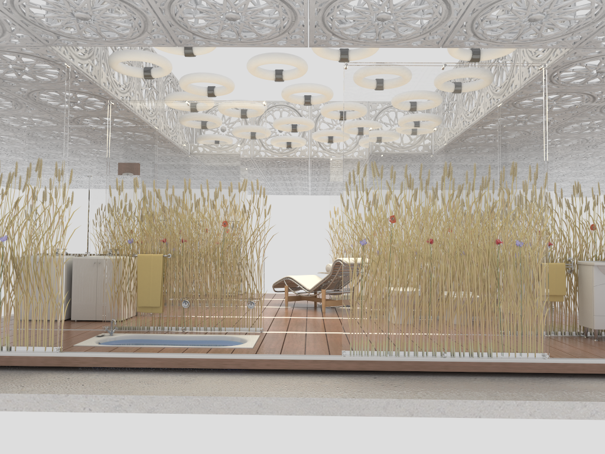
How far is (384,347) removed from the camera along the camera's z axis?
458 centimetres

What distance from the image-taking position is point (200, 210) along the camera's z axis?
590cm

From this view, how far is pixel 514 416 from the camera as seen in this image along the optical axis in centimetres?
387

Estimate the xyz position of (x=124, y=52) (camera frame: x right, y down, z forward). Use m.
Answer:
(-1.95, -1.91, 5.74)

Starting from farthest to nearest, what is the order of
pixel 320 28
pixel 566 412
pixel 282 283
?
pixel 282 283 > pixel 320 28 > pixel 566 412

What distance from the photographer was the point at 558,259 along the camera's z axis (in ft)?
19.1

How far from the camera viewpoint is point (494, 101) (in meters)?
4.65

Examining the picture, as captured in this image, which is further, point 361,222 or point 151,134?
point 151,134

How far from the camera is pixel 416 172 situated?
4634 millimetres

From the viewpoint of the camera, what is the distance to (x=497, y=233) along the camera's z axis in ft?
15.1

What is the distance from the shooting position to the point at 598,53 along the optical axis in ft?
16.1

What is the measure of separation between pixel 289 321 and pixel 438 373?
2494 mm

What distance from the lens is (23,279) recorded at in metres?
4.64

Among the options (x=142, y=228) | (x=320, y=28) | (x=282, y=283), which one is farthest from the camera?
(x=282, y=283)

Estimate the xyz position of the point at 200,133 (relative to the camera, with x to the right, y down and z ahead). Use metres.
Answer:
(-1.16, -1.05, 5.94)

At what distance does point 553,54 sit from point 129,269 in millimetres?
5010

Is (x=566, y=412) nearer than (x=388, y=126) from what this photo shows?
Yes

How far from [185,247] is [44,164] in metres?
1.75

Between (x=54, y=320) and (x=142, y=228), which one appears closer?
(x=54, y=320)

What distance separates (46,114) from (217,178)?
73.3 inches

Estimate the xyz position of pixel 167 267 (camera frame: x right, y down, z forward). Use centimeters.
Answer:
(-152, 45, 588)

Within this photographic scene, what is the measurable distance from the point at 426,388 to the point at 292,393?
1087 mm

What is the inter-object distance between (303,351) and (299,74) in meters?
3.27
